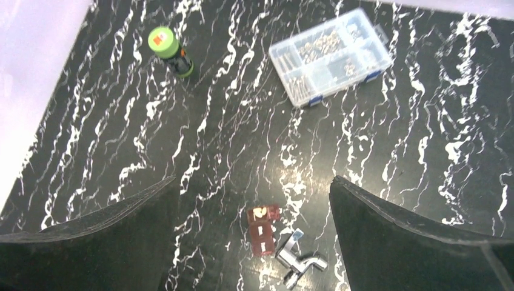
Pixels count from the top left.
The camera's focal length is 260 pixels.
Do we move right or left to line up with the red-brown pill case at (x=262, y=231)?
[a] right
[b] left
Answer: [a] right
Tell me the distance between the camera and the red-brown pill case at (x=262, y=231).
[a] 27 centimeters
[b] 140 centimeters
[c] 81 centimeters
[d] 47 centimeters
Answer: [d] 47 centimeters
